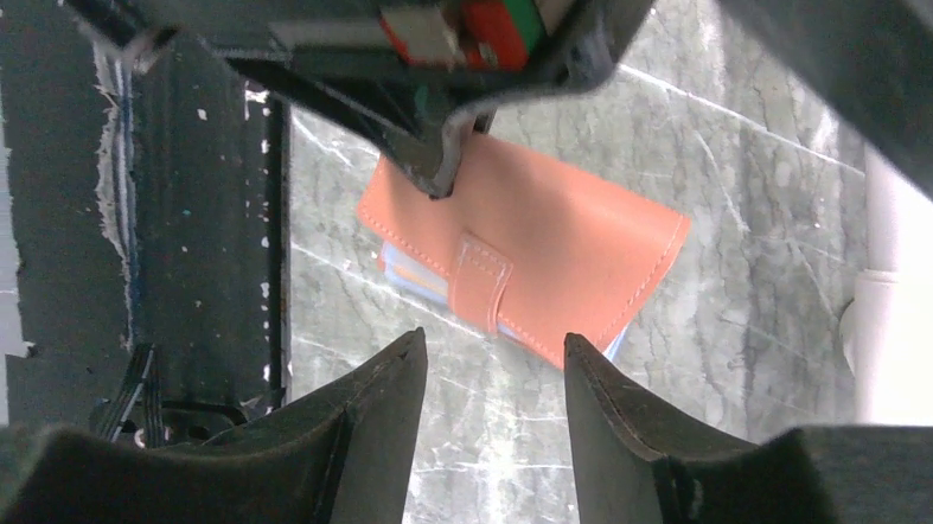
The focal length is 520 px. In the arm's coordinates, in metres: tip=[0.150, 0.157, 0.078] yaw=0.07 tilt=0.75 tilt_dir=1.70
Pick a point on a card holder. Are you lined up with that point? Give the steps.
Card holder: pixel (542, 251)
Going straight down, the gripper lands at: (503, 320)
Offset right in the picture ≈ 0.014 m
Offset up in the picture ≈ 0.026 m
Picture right, in the arm's axes = (cos(yaw), sin(yaw)) = (cos(0.07), sin(0.07)) = (0.998, 0.070)
Picture up, in the arm's axes = (-sin(yaw), cos(yaw)) = (-0.070, 0.998)
Move = offset right × picture right + offset up × picture up = 0.014 × (0.998, 0.070) + 0.026 × (-0.070, 0.998) = (0.012, 0.027) m
Goal = tip + move = (0.150, 0.157) + (0.012, 0.027) = (0.162, 0.184) m
Distance to move = √(0.012² + 0.027²) = 0.030 m
Lined up (within 0.02 m)? 0.030 ≥ 0.02, so no
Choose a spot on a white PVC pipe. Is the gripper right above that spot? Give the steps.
White PVC pipe: pixel (912, 323)
Going straight down, the gripper lands at: (503, 320)
Offset right in the picture ≈ 0.128 m
Offset up in the picture ≈ 0.005 m
Picture right, in the arm's axes = (cos(yaw), sin(yaw)) = (cos(0.07), sin(0.07)) = (0.998, 0.070)
Picture up, in the arm's axes = (-sin(yaw), cos(yaw)) = (-0.070, 0.998)
Move = offset right × picture right + offset up × picture up = 0.128 × (0.998, 0.070) + 0.005 × (-0.070, 0.998) = (0.127, 0.014) m
Goal = tip + move = (0.150, 0.157) + (0.127, 0.014) = (0.277, 0.171) m
Distance to move = √(0.127² + 0.014²) = 0.128 m
Lined up (within 0.02 m)? 0.128 ≥ 0.02, so no
